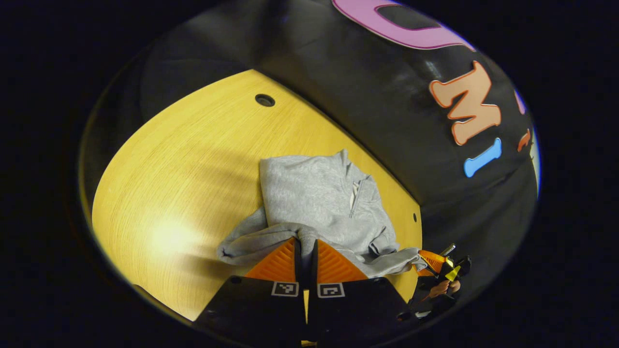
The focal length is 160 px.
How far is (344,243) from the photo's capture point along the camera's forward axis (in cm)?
25.3

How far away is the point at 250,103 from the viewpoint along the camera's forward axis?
0.281m

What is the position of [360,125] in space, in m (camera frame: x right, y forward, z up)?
(0.152, 0.426, 0.172)

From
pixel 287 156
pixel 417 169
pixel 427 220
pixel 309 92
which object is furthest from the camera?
pixel 427 220

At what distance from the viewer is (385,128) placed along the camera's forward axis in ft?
1.286

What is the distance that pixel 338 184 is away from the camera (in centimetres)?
31.7

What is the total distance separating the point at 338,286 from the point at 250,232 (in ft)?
0.500

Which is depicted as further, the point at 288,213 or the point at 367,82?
the point at 367,82

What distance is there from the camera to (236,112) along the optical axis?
0.253 metres

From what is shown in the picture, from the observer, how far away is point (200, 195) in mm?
167

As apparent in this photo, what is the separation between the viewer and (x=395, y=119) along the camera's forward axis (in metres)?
0.351

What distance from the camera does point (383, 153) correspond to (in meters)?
0.471

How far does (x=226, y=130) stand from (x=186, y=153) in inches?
3.31

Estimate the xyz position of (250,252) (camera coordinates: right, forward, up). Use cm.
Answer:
(-6.5, 14.5, -9.7)

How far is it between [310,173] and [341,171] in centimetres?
8.4

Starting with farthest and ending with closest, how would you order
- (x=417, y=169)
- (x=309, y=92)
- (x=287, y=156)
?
(x=417, y=169), (x=309, y=92), (x=287, y=156)

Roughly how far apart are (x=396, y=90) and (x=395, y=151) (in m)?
0.226

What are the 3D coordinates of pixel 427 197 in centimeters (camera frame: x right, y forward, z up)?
(56.2, 57.6, -11.7)

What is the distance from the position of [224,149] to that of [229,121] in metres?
0.070

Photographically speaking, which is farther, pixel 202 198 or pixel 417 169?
pixel 417 169

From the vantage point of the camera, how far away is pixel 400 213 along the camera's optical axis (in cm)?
48.5

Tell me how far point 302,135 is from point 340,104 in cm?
16.3

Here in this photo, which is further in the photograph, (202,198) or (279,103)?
(279,103)
